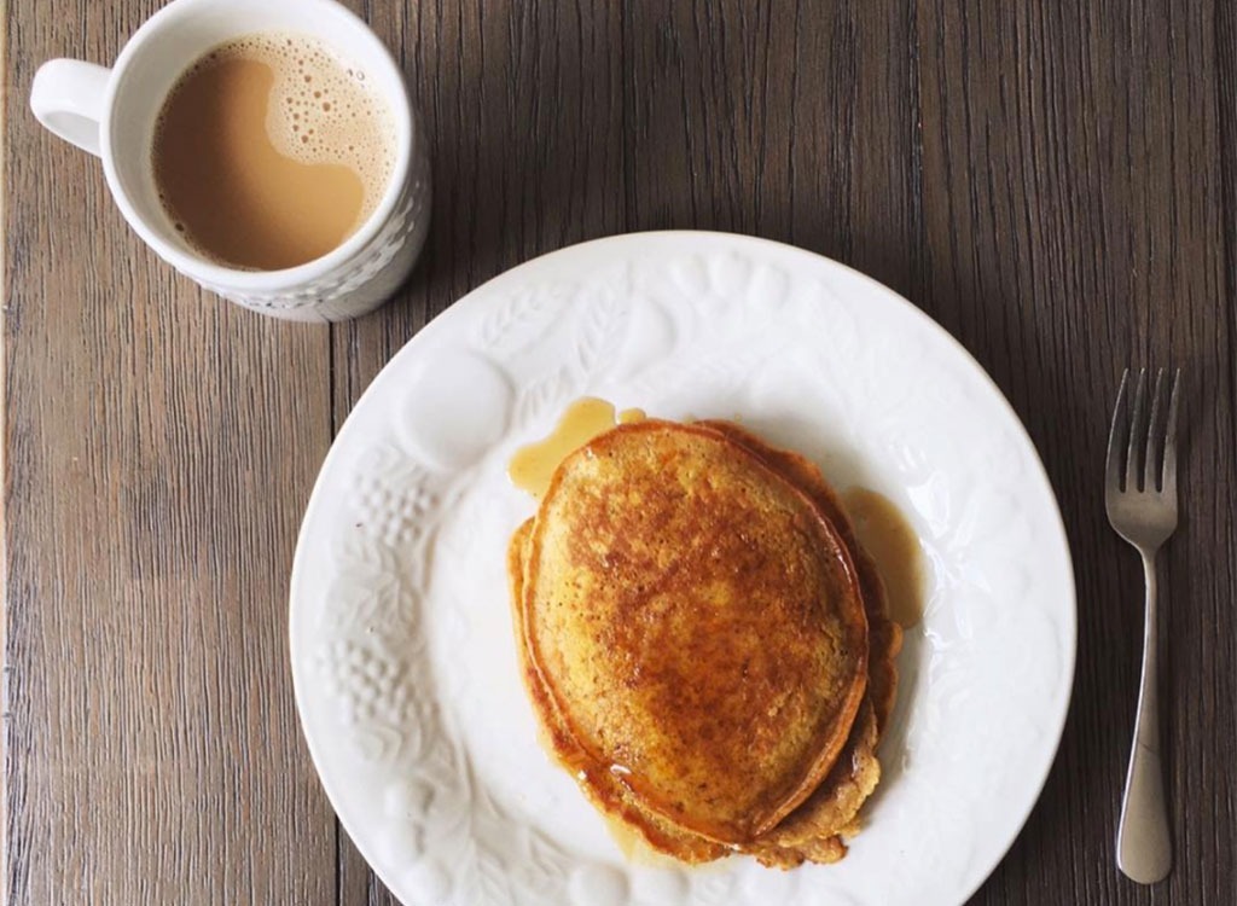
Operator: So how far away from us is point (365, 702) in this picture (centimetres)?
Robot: about 59.8 centimetres
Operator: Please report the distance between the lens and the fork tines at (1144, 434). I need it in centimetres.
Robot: about 63.1 centimetres
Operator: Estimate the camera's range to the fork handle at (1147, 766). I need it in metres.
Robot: about 0.611 metres
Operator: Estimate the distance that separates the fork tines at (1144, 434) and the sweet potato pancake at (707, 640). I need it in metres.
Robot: about 0.181 metres
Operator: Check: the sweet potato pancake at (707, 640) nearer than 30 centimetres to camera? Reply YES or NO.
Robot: NO
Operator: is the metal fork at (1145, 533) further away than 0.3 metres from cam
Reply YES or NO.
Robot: YES
